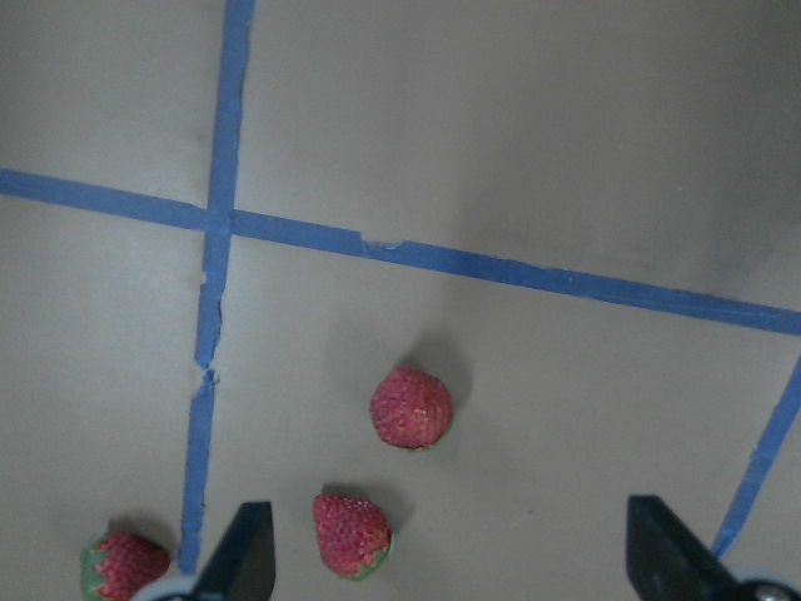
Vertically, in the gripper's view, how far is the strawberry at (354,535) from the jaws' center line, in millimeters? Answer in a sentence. The up/down offset of the strawberry at (354,535) from the tool axis, in the gripper frame, is 45 mm down.
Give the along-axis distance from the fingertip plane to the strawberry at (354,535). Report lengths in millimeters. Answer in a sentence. Ignoring sideways offset, the strawberry at (354,535) is ahead of the fingertips along the gripper's pointing direction by 73 mm.
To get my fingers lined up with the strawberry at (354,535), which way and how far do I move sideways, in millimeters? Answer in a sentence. Measured left/right from the fingertips, the strawberry at (354,535) sits 32 mm to the left.
